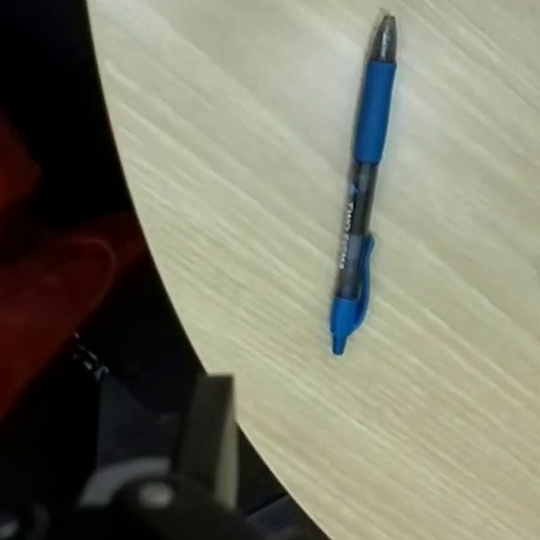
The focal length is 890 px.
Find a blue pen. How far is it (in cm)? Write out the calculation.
Position in the image: (349, 310)
Edge pixels: (344, 348), (388, 15)
Size in pixels = sqrt((388 - 344)^2 + (348 - 15)^2) = 336 px
Physical size: about 13.6 cm
Distance = focal length * physical size / size in pixels = 890 * 13.6 / 336 = 36.0 cm
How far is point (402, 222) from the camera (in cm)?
36.3
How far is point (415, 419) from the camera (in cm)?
41.0
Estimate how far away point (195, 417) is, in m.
0.138
